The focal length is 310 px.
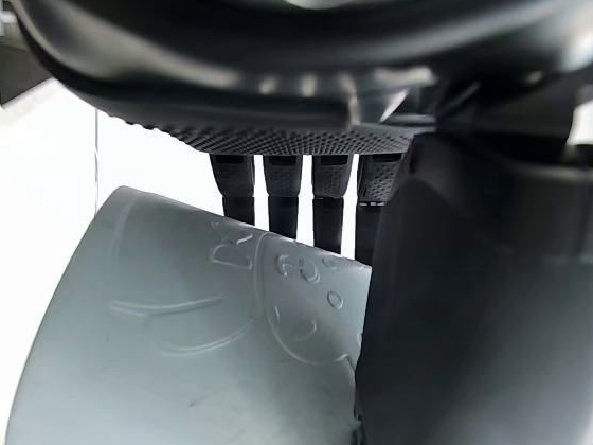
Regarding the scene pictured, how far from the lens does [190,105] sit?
5.7cm

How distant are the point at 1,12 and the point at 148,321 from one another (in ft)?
1.09

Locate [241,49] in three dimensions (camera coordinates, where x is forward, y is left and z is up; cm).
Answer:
(4.9, 0.8, 2.6)

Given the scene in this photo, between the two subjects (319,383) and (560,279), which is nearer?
(560,279)

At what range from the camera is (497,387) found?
46 millimetres

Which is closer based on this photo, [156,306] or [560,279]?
[560,279]

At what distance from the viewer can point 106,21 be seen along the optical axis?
47 millimetres

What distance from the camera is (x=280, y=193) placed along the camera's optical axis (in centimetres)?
13.6

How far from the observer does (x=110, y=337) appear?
6.2 cm

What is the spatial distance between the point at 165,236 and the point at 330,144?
0.149 ft

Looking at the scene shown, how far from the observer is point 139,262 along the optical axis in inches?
2.82

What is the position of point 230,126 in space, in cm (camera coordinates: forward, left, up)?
(6.4, 1.3, 1.9)

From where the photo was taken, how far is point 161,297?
0.225 ft

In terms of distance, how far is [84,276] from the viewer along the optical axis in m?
0.07

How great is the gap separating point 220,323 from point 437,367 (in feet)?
0.14

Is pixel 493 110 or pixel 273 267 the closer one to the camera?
pixel 493 110

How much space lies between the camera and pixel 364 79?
52mm

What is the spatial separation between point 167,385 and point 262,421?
0.066ft

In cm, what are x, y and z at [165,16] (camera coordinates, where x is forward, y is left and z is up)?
(4.6, 1.9, 2.9)

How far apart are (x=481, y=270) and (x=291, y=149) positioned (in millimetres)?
51

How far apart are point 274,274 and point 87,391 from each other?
0.04 m
